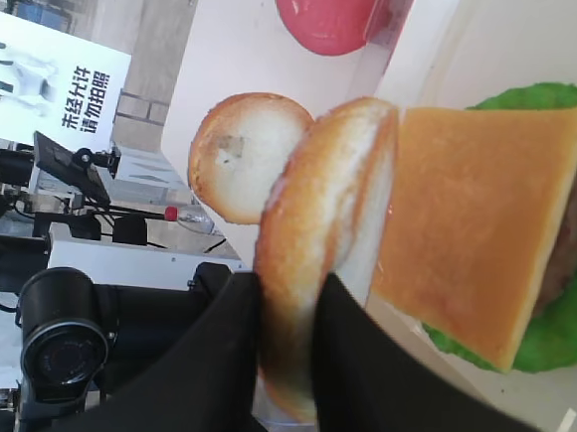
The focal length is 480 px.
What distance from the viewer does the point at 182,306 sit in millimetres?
462

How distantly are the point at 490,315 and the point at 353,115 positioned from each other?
0.094 meters

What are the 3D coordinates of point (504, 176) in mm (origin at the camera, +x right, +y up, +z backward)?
(78, 14, -176)

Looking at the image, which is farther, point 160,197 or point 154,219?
point 154,219

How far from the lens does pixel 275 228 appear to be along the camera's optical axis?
11.3cm

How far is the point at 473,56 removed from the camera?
259 millimetres

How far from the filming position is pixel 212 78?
580 millimetres

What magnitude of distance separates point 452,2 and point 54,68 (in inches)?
112.50

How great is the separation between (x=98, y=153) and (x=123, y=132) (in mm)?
1888

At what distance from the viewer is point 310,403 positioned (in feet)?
0.397

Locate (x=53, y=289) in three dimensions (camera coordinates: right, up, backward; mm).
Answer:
(-201, -63, -418)

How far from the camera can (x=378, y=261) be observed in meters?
0.226

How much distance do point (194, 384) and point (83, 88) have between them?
3.019 metres

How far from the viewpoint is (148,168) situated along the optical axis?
50.30 inches

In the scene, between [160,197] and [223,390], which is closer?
[223,390]

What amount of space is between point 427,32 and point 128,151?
112.4cm

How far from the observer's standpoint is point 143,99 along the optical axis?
9.810ft

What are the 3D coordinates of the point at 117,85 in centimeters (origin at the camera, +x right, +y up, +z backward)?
(-99.7, 76.2, -283.0)

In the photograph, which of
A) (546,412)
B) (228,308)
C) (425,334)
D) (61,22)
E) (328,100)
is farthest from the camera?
(61,22)

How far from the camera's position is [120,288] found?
44.6 centimetres

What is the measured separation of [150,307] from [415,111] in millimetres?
315

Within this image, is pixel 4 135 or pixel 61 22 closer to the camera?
pixel 4 135

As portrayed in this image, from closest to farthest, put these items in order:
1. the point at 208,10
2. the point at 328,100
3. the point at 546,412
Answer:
the point at 546,412 → the point at 328,100 → the point at 208,10
